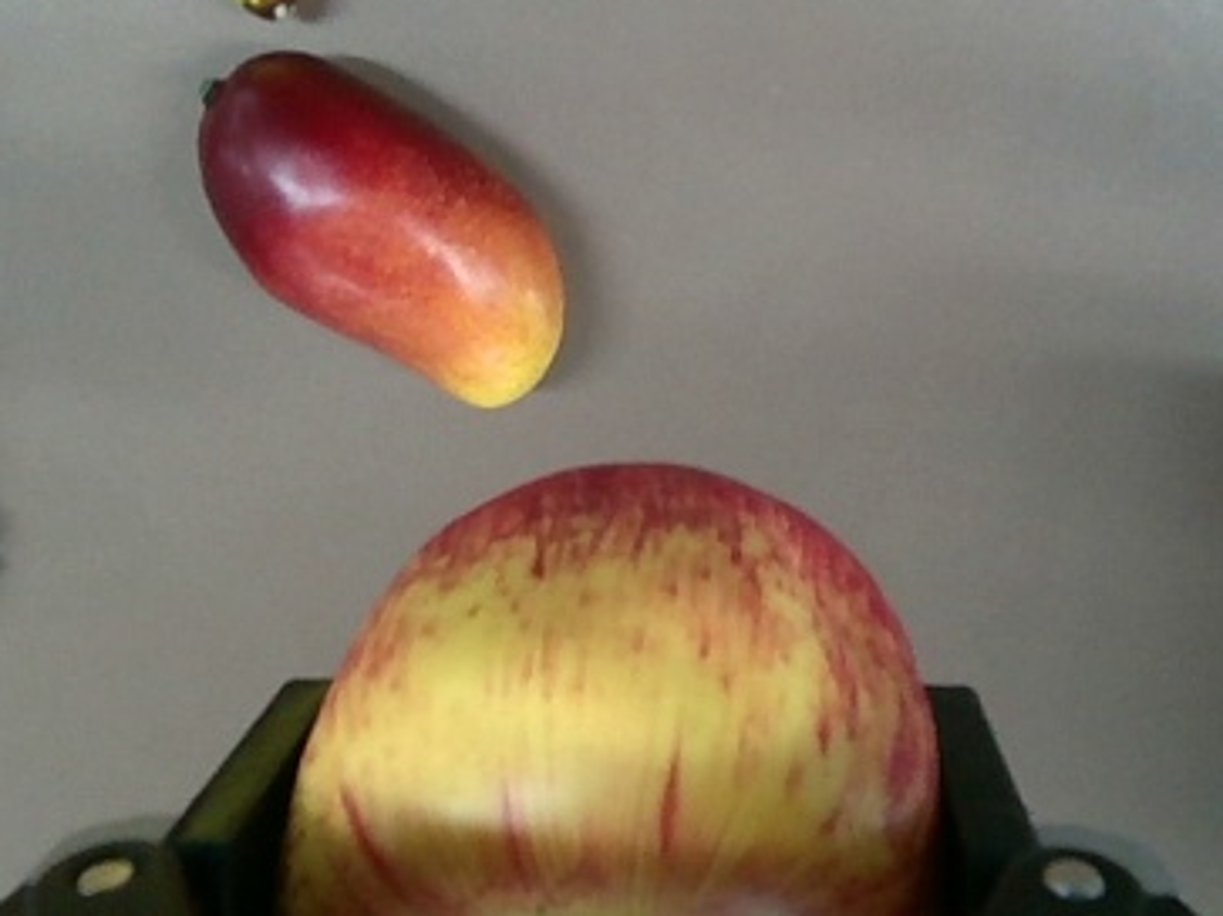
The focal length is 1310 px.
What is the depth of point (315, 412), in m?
0.423
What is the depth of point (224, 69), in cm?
39.5
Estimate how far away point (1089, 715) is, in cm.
46.1
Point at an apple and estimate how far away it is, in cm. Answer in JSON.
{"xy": [611, 826], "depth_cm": 11.3}
